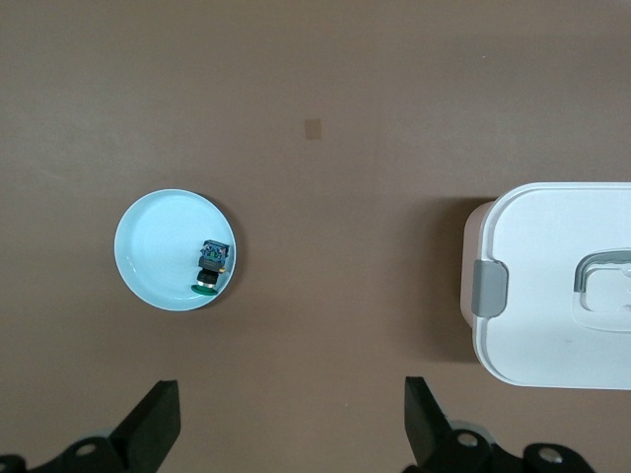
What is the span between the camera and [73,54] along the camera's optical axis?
1.839 feet

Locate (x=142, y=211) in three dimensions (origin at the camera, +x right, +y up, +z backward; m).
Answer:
(-0.268, 0.045, -0.580)

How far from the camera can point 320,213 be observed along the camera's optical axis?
0.578 meters

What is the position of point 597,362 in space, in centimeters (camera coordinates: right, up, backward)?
(32.3, -14.0, -43.7)

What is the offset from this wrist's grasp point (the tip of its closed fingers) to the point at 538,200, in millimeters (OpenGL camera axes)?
(251, 106, -250)

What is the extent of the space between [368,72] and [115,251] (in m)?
0.461

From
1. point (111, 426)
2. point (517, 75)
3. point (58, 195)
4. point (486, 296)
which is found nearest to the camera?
point (486, 296)

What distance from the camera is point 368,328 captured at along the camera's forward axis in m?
0.597

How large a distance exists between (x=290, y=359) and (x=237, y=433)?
6.19 inches

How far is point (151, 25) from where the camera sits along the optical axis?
0.552 m

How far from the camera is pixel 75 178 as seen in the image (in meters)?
0.583

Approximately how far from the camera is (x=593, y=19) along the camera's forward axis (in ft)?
1.756

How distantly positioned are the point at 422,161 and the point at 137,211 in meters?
0.435

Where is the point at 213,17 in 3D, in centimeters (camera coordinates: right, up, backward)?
(-15.2, 32.4, -54.9)

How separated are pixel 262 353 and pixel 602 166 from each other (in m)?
0.586

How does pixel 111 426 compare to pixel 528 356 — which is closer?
pixel 528 356

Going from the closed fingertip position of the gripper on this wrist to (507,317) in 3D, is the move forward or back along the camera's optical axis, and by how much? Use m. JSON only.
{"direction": "forward", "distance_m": 0.271}

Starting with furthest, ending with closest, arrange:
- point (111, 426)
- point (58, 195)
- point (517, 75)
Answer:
point (111, 426)
point (58, 195)
point (517, 75)

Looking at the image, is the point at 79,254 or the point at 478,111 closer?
the point at 478,111

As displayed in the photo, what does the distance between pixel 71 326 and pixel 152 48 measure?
1.482ft

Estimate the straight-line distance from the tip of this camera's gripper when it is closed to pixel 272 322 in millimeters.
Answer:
446

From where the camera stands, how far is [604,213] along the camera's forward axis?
41.5cm

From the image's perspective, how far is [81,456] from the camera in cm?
9.9

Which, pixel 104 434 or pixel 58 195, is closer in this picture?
pixel 58 195

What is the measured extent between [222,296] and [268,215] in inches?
5.79

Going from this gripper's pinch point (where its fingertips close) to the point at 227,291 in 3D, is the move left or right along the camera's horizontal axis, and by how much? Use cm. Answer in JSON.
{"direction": "left", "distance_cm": 13.2}

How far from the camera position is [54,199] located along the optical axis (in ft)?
1.927
